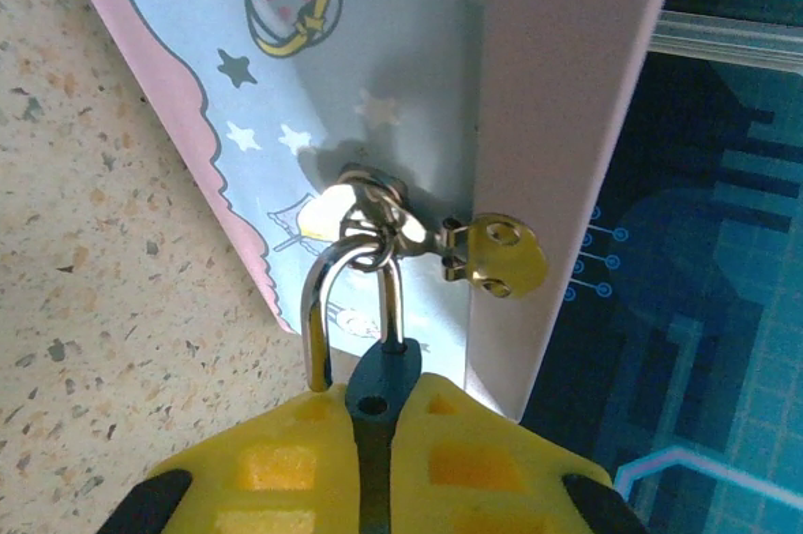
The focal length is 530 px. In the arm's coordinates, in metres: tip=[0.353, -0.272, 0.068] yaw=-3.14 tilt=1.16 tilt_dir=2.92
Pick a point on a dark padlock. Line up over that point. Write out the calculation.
Dark padlock: at (375, 386)
Where the gripper would land: (132, 311)
Gap right in the picture ≈ -0.002 m
Gap up in the picture ≈ 0.011 m (as if seen from straight overhead; perspective puts the point's pixel below the landing spot)
Picture right, in the arm's axes = (cos(yaw), sin(yaw)) = (cos(-3.14), sin(-3.14)) = (-1.000, -0.002)
Picture up, in the arm's axes = (-sin(yaw), cos(yaw)) = (0.002, -1.000)
Move = gap right × picture right + gap up × picture up = -0.002 × (-1.000, -0.002) + 0.011 × (0.002, -1.000) = (0.002, -0.011) m
New position = tip + move = (0.353, -0.272) + (0.002, -0.011) = (0.355, -0.283) m
Length of the move = √(0.002² + (-0.011)²) = 0.011 m
Lined up before moving (within 0.02 m)? 0.011 < 0.02, so yes
